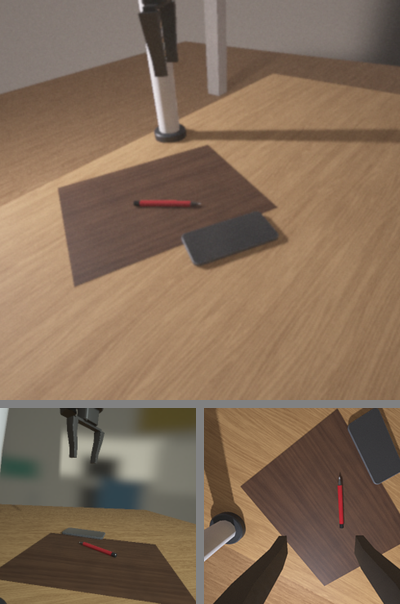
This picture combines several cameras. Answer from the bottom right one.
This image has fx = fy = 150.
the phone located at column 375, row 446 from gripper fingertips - 29.4 cm
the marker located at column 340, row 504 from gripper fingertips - 24.2 cm
